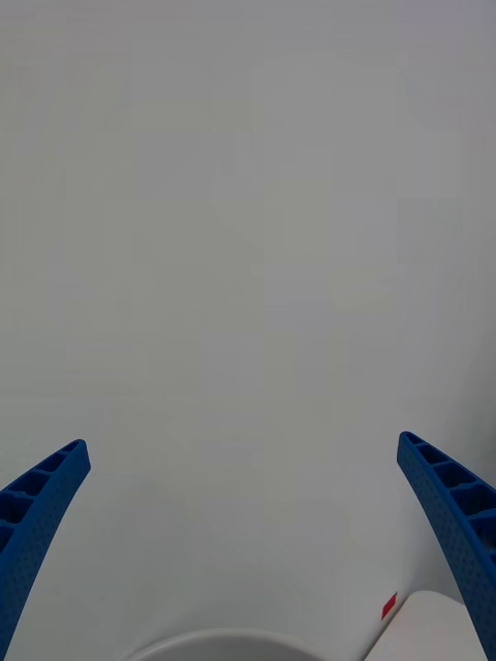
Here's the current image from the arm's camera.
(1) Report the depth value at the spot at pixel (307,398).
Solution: 12.7 inches.
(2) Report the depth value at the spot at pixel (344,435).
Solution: 14.5 inches.
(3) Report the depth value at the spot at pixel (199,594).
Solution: 10.6 inches.
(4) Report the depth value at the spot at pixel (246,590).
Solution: 11.8 inches.
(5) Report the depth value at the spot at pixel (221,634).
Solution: 10.2 inches.
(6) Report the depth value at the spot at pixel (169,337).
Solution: 9.0 inches.
